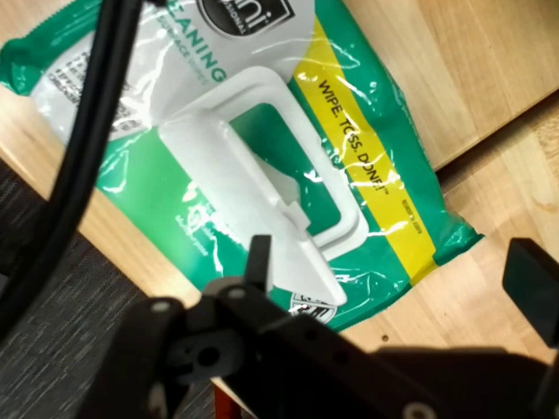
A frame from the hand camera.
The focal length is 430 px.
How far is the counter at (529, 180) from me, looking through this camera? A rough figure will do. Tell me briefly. The counter at (529, 180) appears at a camera distance of 29 cm.
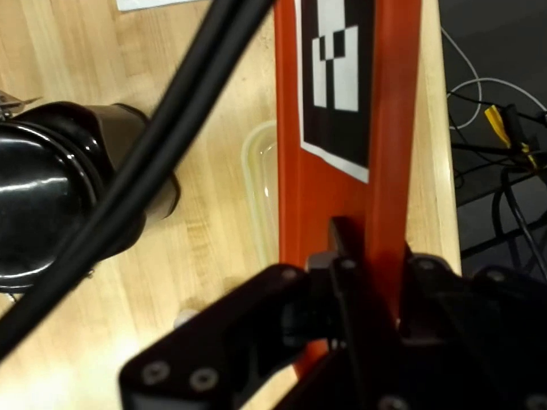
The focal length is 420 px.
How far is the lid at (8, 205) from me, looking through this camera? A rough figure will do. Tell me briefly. The lid at (8, 205) appears at a camera distance of 27 cm.
